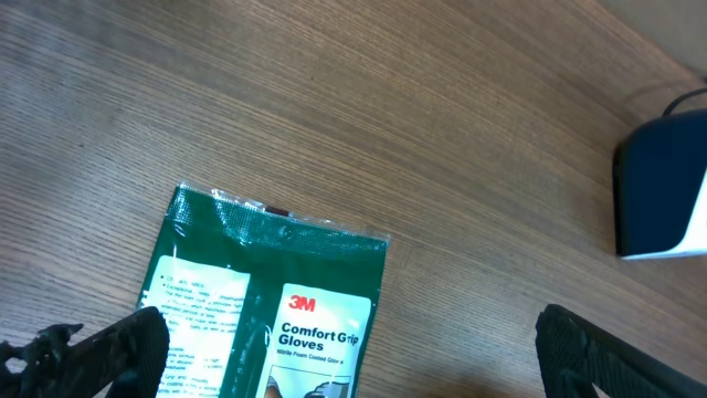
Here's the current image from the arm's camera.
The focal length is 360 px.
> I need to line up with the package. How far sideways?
left 54 millimeters
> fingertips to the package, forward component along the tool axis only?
about 96 millimeters
